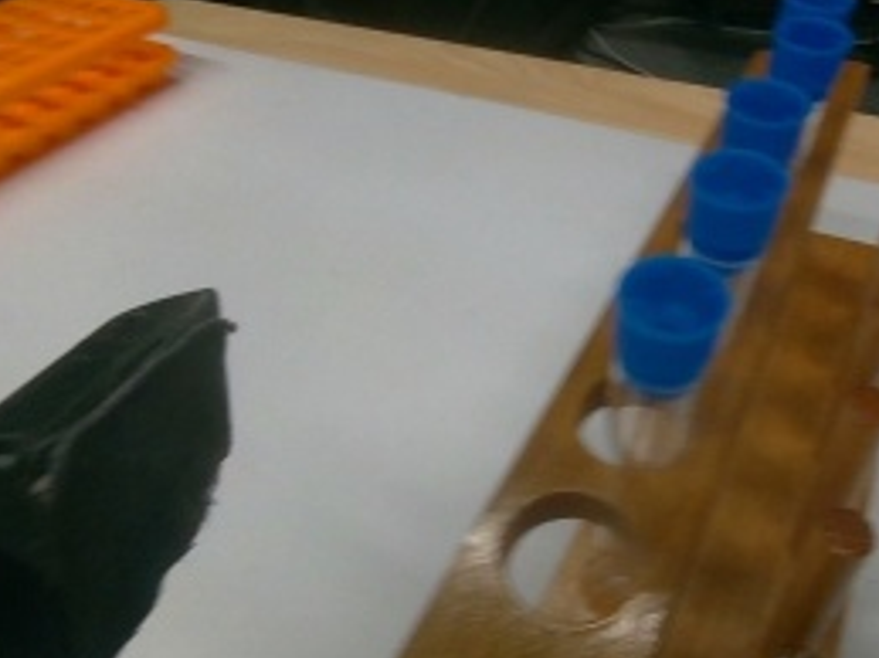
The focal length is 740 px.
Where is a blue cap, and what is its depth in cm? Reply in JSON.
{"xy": [673, 300], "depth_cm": 11.0}
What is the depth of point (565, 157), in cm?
36.5
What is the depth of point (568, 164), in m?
0.36
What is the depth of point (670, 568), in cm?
11.6
